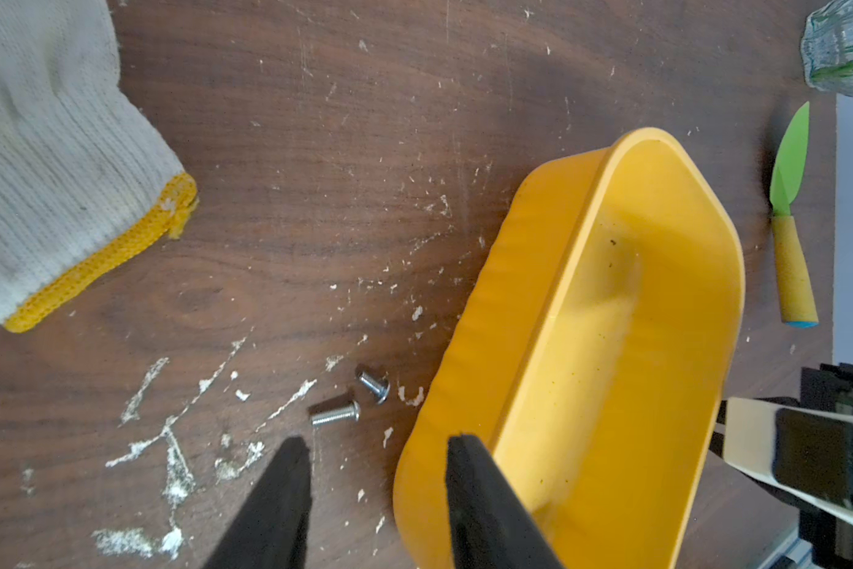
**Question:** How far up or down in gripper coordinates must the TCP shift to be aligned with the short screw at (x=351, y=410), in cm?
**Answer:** Go 7.7 cm down.

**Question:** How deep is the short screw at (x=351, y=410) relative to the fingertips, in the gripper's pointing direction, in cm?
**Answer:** Around 7.8 cm forward.

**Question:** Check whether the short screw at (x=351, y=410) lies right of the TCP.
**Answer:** no

